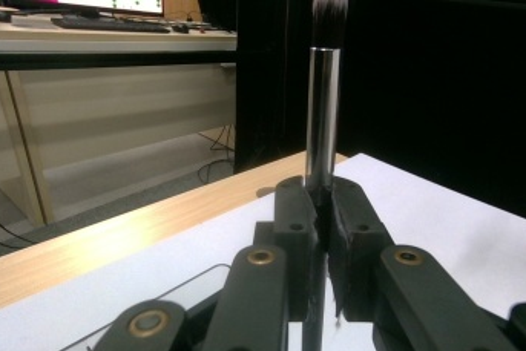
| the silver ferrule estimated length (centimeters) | 4 |
